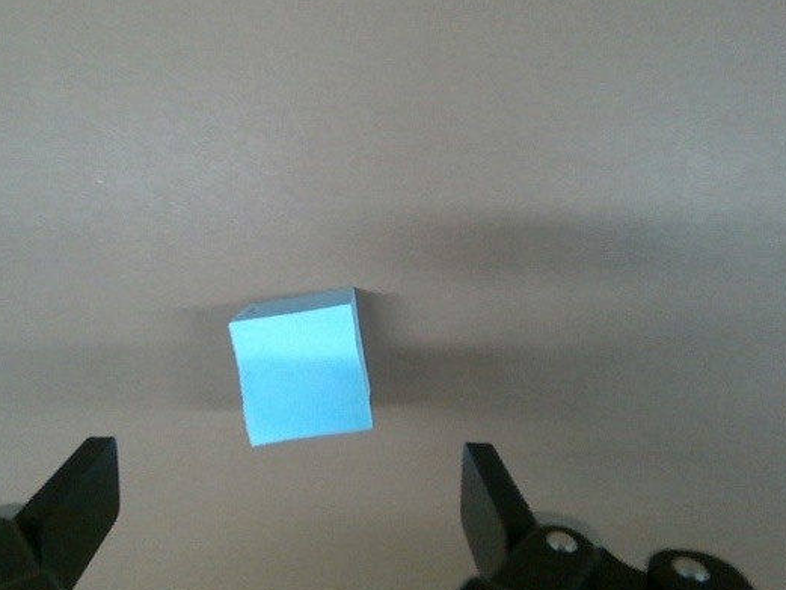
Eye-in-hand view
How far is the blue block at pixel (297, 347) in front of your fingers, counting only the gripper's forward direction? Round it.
0.11 meters from the fingertips.
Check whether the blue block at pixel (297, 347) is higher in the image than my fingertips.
Yes.
